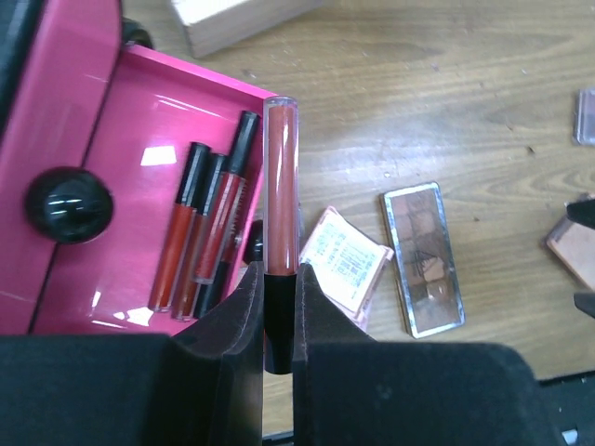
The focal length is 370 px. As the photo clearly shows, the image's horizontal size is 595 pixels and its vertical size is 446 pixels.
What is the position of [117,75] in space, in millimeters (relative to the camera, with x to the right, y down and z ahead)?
(-96, -80, 191)

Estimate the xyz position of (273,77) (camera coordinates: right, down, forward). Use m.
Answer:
(-0.022, -0.125, 0.303)

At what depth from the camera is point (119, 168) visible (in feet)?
0.697

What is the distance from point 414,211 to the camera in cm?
31.3

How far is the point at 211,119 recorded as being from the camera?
0.721 feet

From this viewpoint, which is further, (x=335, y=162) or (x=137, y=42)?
(x=335, y=162)

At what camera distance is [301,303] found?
0.100 m

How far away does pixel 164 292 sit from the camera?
0.217 m

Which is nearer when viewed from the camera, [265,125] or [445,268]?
[265,125]

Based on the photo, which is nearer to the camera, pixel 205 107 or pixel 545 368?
pixel 205 107

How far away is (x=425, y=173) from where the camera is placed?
32.4cm

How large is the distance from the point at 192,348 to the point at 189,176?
0.516ft

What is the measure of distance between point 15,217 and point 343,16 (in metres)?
0.291

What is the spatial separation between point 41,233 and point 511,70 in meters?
0.386

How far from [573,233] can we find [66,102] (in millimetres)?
399

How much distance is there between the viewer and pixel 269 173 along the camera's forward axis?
13.4 cm

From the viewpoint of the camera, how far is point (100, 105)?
170mm

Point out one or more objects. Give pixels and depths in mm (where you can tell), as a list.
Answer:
- black cap (280, 316)
- open pink drawer (140, 121): 212 mm
